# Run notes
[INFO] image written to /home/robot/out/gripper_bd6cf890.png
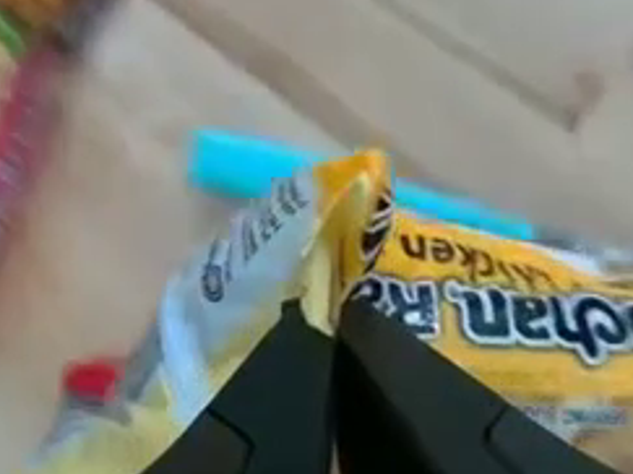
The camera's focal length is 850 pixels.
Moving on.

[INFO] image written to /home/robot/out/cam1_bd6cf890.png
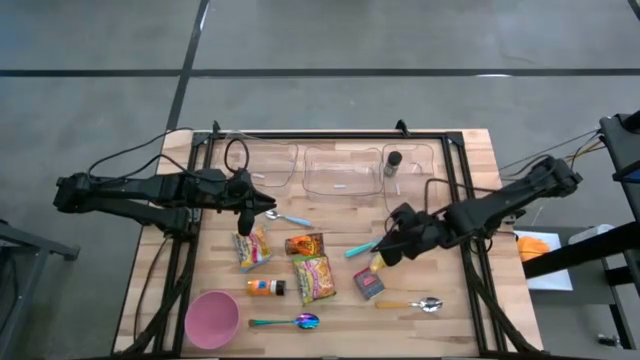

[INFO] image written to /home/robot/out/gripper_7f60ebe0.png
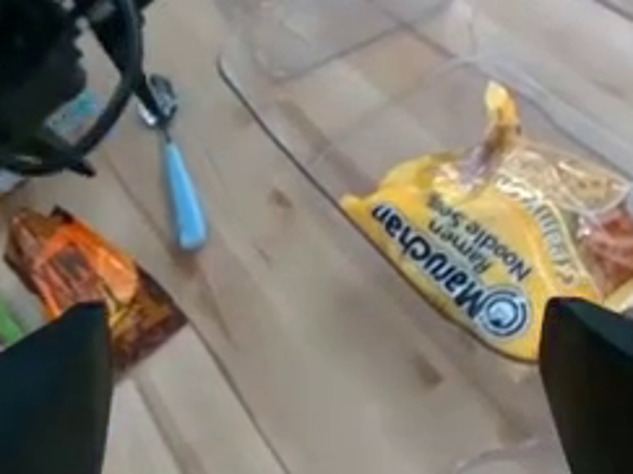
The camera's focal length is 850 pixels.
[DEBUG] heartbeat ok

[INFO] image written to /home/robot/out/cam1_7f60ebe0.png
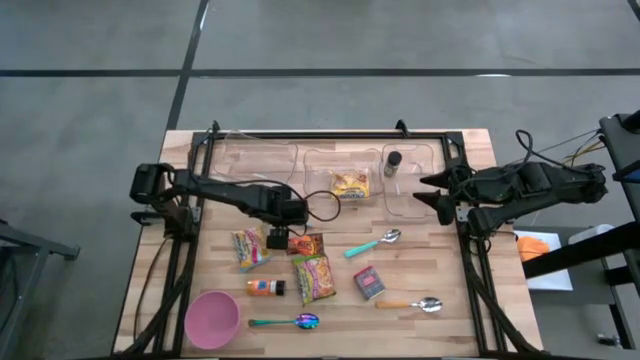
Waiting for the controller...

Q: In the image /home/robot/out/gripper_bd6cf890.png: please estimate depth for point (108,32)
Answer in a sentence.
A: The depth is 0.301 meters.
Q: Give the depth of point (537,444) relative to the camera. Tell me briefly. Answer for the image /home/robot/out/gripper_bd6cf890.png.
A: Roughly 0.072 meters from the viewpoint.
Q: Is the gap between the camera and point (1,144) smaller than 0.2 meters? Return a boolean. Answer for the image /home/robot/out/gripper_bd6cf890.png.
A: False
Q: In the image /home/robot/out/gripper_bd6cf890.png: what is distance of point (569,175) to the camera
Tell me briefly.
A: Around 0.253 meters.
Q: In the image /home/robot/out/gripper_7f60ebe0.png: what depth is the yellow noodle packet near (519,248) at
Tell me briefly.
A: About 0.386 meters from the camera.
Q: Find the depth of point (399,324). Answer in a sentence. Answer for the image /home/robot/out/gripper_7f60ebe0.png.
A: It's roughly 0.438 meters from the lens.
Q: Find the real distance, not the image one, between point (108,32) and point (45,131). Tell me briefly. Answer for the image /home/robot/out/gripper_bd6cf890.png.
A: Estimated: 0.042 meters.
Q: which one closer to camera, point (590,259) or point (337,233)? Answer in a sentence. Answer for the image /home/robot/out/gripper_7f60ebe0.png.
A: Point (590,259) is closest.
